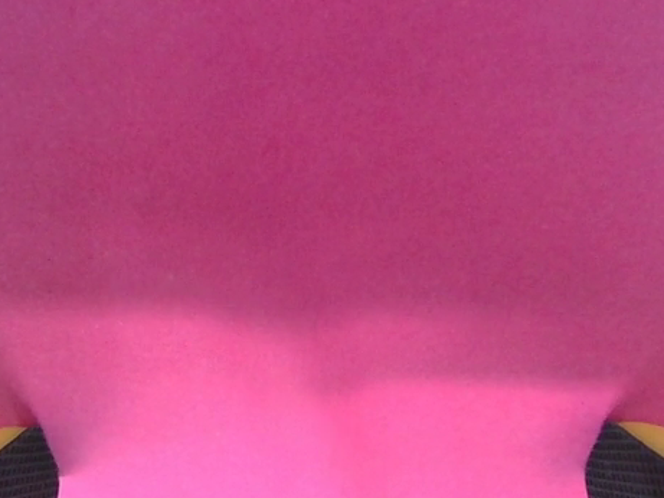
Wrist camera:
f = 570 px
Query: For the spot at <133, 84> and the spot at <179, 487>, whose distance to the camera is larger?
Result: the spot at <179, 487>
